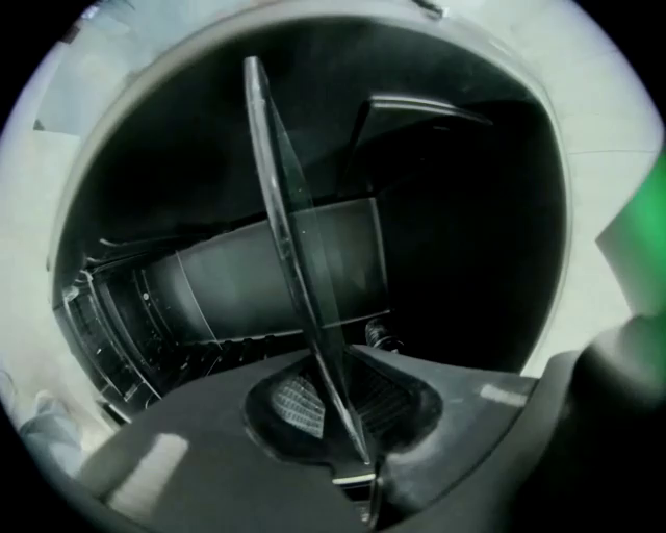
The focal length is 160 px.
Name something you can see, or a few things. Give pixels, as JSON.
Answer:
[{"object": "glass shelf", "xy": [287, 229]}]

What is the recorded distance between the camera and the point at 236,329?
0.32 meters
